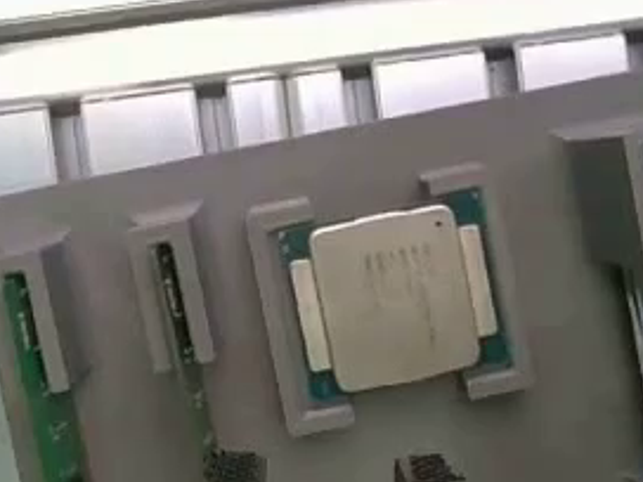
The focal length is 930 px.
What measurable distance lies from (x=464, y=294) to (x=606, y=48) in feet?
0.266

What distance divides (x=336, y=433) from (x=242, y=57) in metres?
0.105

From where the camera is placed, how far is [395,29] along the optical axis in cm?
25.4

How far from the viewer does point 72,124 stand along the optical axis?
9.87 inches

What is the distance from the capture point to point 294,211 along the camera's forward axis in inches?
9.38

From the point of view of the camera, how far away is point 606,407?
0.258 meters

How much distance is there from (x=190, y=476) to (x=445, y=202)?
9.9cm

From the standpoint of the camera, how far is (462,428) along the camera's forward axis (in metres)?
0.255

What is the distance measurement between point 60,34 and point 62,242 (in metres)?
0.058

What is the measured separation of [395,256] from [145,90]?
0.081 meters

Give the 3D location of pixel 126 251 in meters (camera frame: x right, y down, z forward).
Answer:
(-0.052, 0.003, 0.245)

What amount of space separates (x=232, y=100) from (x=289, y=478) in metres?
0.103

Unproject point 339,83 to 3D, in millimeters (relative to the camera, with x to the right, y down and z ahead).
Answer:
(5, -43, 254)

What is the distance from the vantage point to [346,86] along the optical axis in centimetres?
25.5

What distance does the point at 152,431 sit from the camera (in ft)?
0.816

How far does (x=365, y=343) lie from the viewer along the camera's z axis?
0.781 feet

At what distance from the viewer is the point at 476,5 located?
10.08 inches

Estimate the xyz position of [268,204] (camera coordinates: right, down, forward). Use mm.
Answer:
(-14, -10, 248)
